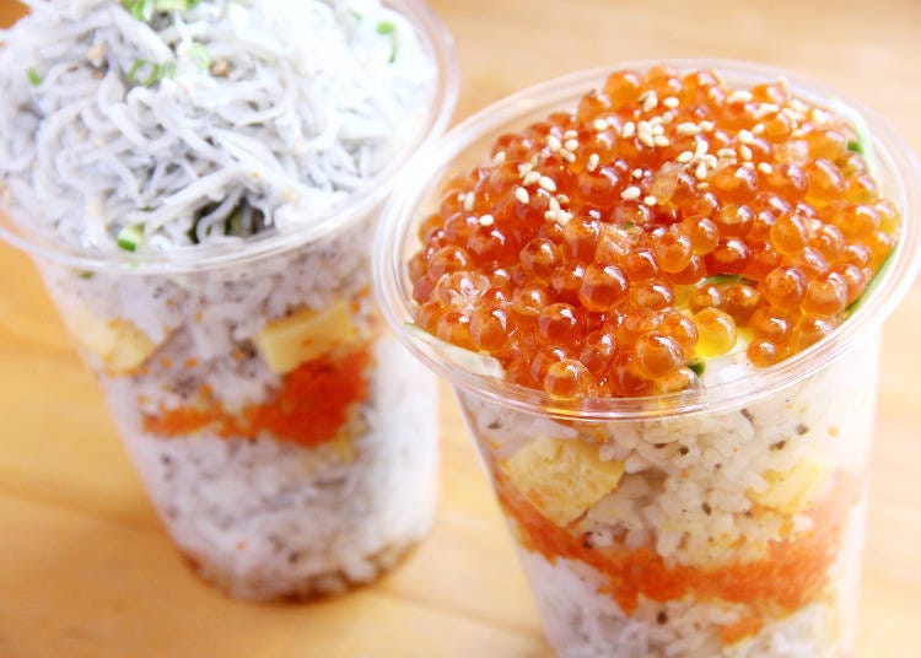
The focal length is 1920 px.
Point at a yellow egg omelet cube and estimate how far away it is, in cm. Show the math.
Pixel: (561, 476)
Edges: (502, 469), (617, 484)
Apparent size = √((617 - 502)² + (484 - 469)²) = 116 px
Physical size ≈ 2.0 cm
Distance from the camera = focal length · physical size / apparent size = 1920 · 2.0 / 116 = 33.1 cm
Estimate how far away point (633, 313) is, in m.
0.322
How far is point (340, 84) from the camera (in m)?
0.384
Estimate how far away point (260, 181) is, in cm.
37.0
